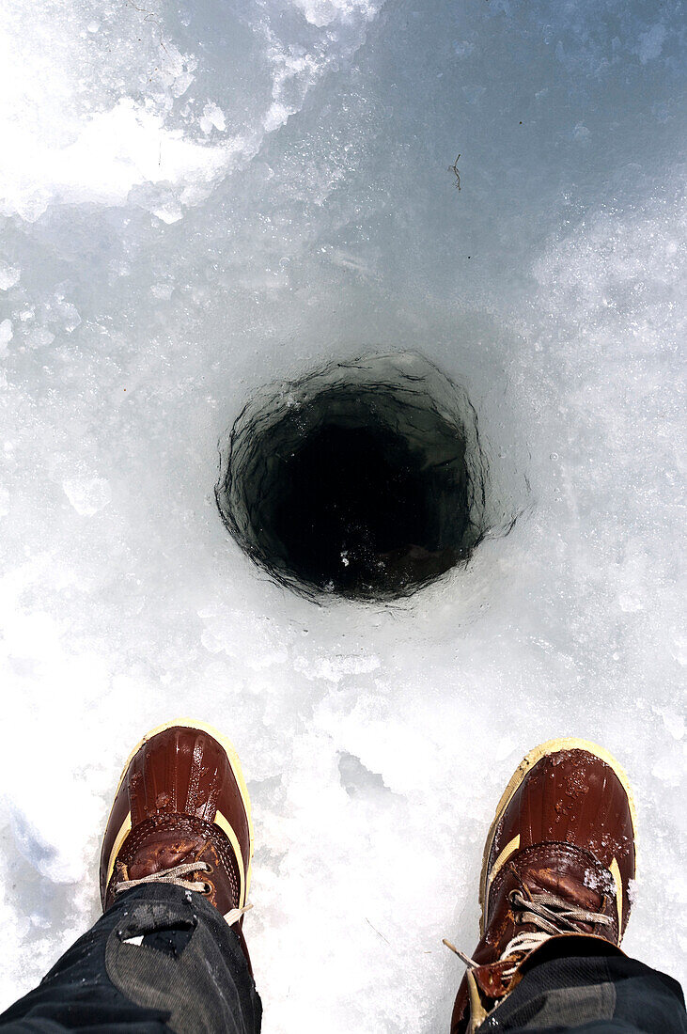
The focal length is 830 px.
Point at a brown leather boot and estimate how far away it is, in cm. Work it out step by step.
Pixel: (180, 819)
Endpoints: (179, 722), (187, 889)
Size in pixels = √((187 − 179)² + (889 − 722)²) = 167 px
Real size ≈ 13.0 cm
Depth = focal length × real size / size in pixels = 830 × 13.0 / 167 = 64.6 cm
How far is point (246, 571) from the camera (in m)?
0.69
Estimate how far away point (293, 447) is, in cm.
71.4
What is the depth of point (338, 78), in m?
0.66
